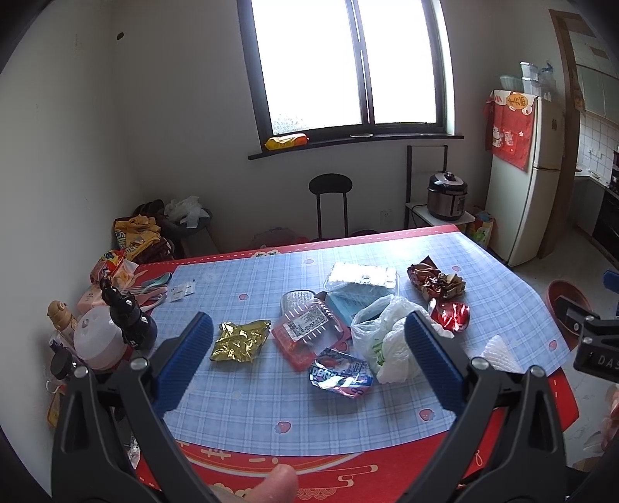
Query: Quick one: depth of point x=385, y=145 in millimetres? Just the number.
Result: 1434
Query: Quick one: depth of point x=375, y=63 in millimetres? Just the number.
Result: 1228
Query: Quick one: depth of point x=237, y=91 in millimetres? Just the number.
Result: 1118
Query: Quick one: depth of point x=127, y=346 in millimetres? Just the number.
Result: 487
Query: Quick one: depth of point x=384, y=286 in millimetres? Just the number.
Result: 539
Query: Quick one: depth of point x=291, y=66 in millimetres? Just the number.
Result: 1180
Query: Guess how far point x=278, y=230 is from the lens. Measure in millimetres. Just the number.
Result: 1611
